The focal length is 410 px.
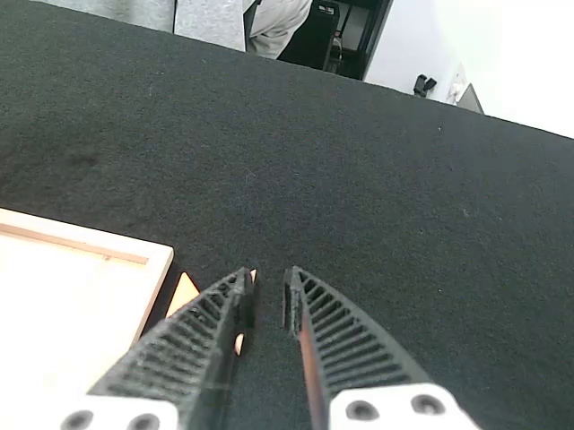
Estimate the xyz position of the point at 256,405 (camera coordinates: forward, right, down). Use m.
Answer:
(0.186, -0.012, 0.090)

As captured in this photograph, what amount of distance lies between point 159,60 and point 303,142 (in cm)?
15.1

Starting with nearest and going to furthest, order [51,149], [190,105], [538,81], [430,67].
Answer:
[51,149]
[190,105]
[538,81]
[430,67]

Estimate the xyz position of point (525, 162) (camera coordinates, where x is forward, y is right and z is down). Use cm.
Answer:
(33.3, 19.8, -3.8)

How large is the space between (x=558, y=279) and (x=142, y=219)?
0.857 ft

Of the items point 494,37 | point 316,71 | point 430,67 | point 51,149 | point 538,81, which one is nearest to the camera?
point 51,149

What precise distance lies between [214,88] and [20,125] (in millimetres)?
143

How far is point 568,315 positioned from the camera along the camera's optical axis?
242 millimetres

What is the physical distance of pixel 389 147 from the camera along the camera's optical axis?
0.32 m

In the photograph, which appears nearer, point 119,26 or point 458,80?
point 119,26

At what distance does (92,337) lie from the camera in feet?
0.64

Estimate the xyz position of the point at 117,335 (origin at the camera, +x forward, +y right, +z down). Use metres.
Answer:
(0.194, -0.078, 0.060)

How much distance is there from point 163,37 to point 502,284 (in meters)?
0.34

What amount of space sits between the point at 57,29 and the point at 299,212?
0.28 m

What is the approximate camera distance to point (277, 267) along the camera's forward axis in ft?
0.77

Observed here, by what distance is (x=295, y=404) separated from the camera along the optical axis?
0.19m

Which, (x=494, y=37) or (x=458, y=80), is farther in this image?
(x=458, y=80)

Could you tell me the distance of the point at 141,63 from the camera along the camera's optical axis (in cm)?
34.5

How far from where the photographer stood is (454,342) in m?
0.22

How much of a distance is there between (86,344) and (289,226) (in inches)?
4.98

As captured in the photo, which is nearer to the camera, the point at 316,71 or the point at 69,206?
the point at 69,206

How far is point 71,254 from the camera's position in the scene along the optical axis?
0.22 meters

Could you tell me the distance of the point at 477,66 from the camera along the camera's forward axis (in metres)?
0.76
